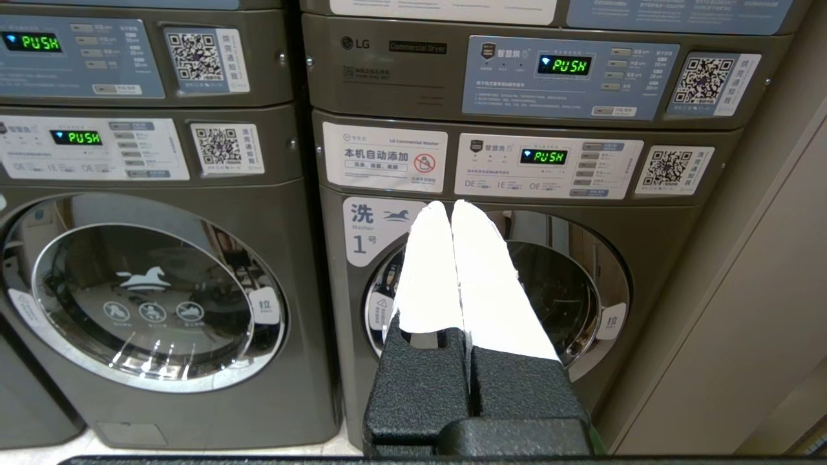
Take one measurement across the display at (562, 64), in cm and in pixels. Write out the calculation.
Real span ≈ 6.7 cm
Edges: (539, 63), (590, 66)
Span in the image = √((590 − 539)² + (66 − 63)²) = 51 px
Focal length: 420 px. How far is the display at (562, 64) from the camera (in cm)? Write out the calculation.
Depth = focal length × real span ÷ span in the image = 420 × 6.7 ÷ 51 = 55.2 cm
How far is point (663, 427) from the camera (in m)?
1.03
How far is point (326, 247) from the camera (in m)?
0.78
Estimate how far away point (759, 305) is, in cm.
78.0
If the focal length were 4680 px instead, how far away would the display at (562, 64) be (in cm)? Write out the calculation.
Depth = focal length × real span ÷ span in the image = 4680 × 6.7 ÷ 51 = 614.8 cm
